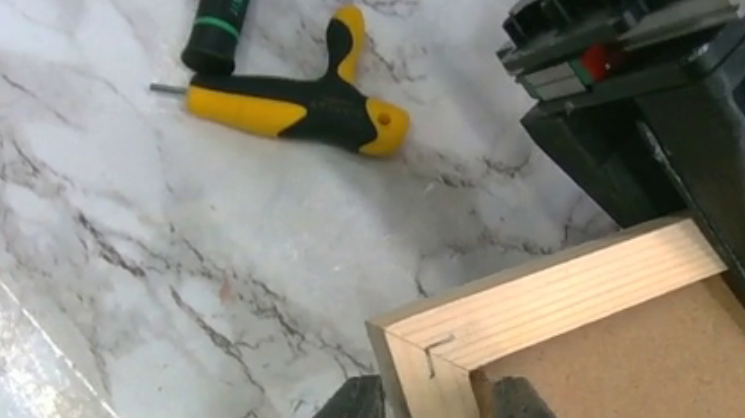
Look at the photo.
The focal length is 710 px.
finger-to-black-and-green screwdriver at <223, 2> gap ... 0.180 meters
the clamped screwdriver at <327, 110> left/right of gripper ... left
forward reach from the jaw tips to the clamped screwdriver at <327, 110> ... 0.134 meters
